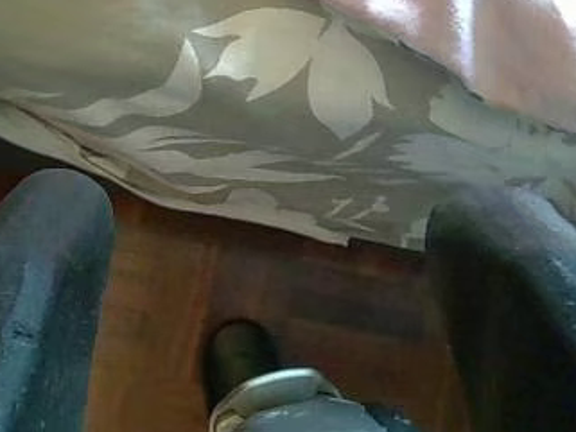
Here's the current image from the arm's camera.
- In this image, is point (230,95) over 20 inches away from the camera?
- No
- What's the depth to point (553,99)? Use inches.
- Approximately 9.8 inches
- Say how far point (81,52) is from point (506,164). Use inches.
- Approximately 6.9 inches
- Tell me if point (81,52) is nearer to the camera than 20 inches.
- Yes
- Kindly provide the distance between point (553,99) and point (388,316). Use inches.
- Approximately 17.8 inches
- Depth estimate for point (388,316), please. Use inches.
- Approximately 26.8 inches
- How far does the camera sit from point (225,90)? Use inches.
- Approximately 10.8 inches
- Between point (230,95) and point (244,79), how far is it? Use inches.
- Approximately 0.4 inches
